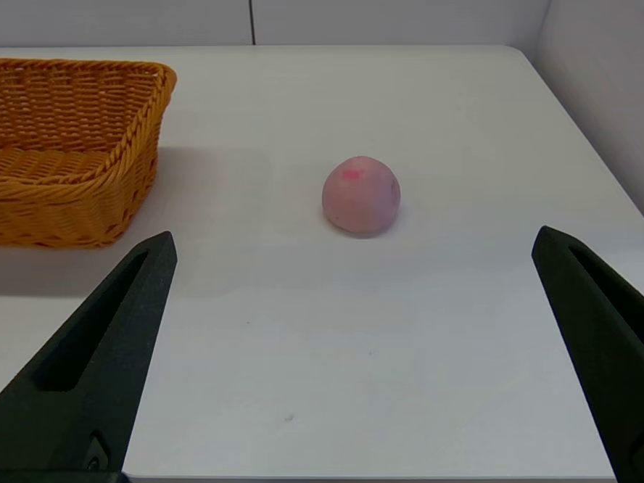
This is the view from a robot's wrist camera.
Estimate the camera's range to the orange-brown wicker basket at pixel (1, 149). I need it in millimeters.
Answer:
approximately 469 mm
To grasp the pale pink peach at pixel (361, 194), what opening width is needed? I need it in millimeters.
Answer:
approximately 62 mm
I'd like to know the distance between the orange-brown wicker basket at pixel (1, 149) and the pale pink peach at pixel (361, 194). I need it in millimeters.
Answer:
approximately 372 mm
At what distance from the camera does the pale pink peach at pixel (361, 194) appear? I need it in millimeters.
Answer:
approximately 359 mm
